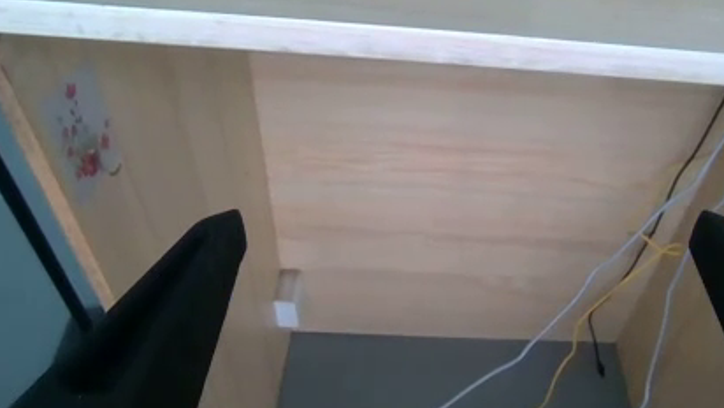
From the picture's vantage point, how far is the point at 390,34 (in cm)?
28.9

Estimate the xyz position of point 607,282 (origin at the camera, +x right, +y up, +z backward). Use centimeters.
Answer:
(48.2, -15.2, -110.7)

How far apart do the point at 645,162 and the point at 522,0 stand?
0.713m

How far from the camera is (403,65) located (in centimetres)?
85.5

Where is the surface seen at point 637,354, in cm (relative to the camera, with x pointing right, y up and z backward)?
(55.7, -30.3, -112.3)

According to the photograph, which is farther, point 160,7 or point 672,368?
point 672,368

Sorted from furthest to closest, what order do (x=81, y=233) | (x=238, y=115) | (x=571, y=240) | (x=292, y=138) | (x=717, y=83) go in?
(x=571, y=240) → (x=292, y=138) → (x=238, y=115) → (x=81, y=233) → (x=717, y=83)

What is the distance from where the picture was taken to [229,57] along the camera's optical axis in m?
0.779

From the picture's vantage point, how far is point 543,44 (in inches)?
11.26

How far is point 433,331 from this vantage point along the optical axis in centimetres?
125.7

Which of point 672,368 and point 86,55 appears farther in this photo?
point 672,368

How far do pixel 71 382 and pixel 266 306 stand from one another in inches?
37.63

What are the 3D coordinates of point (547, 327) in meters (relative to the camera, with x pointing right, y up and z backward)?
(0.399, -0.265, -1.216)

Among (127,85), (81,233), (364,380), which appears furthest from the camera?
(364,380)

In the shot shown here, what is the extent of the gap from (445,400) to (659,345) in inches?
16.83

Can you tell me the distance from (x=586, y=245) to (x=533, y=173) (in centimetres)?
21.0

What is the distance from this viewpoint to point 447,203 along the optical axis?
1.013 meters

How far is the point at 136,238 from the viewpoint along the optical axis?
0.519m

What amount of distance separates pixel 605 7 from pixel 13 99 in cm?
33.7

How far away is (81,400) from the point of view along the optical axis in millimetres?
83

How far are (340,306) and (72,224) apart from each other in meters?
0.822

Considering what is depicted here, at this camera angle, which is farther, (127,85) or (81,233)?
(127,85)

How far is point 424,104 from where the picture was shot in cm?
89.3
